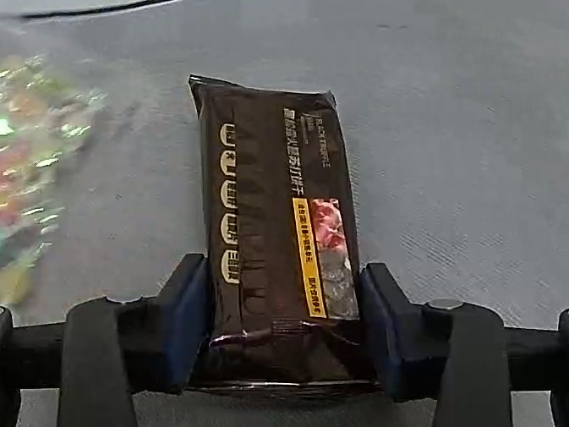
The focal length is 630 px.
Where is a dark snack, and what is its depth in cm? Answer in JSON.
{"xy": [275, 162], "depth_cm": 15.6}
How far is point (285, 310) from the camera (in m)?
0.125
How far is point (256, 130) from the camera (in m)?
0.163
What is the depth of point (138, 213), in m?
0.211
